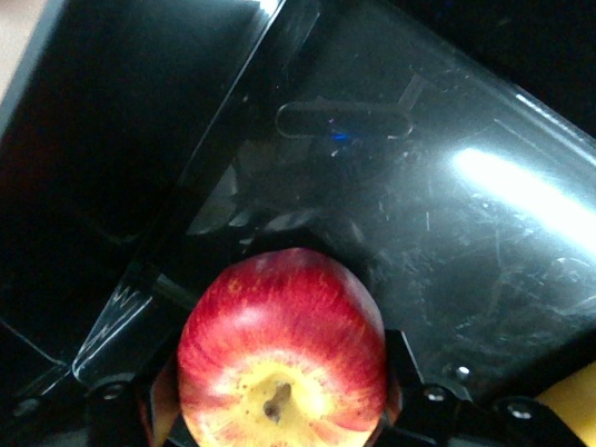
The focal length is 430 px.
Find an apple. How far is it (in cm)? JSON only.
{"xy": [282, 345], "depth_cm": 12.2}
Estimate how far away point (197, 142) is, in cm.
17.8
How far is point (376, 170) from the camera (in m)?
0.174
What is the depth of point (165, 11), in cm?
10.3
